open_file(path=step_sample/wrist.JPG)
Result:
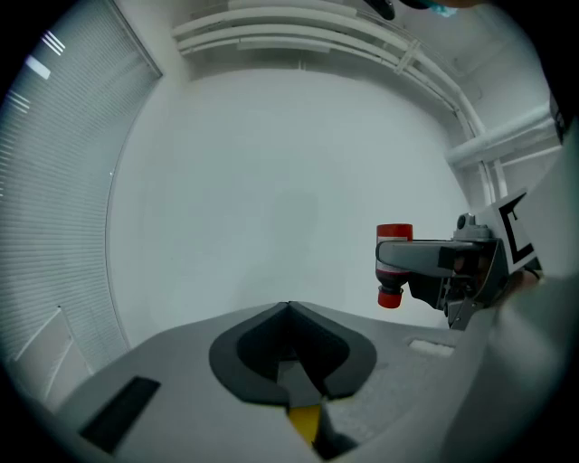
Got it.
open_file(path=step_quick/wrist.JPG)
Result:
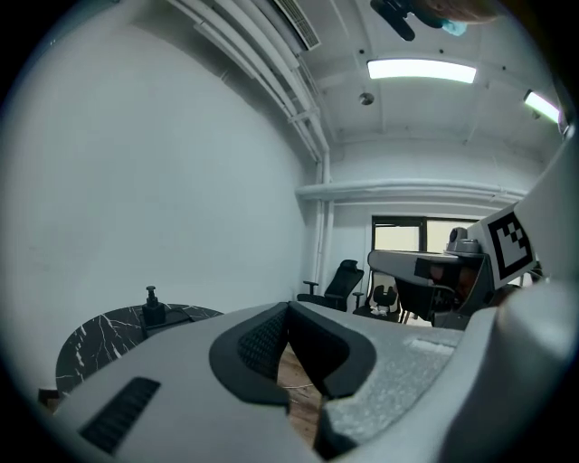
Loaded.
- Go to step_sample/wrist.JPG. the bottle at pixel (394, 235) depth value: 12.8 cm
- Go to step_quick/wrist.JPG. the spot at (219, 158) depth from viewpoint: 99.4 cm
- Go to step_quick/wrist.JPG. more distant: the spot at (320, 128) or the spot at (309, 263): The spot at (309, 263)
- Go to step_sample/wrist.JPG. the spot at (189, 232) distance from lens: 69.2 cm
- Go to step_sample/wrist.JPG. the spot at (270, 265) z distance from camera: 72.6 cm
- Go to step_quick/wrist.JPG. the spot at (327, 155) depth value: 197.0 cm
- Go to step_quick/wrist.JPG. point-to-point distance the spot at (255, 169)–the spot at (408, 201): 220.4 cm
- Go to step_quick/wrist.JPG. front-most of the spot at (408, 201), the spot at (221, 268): The spot at (221, 268)
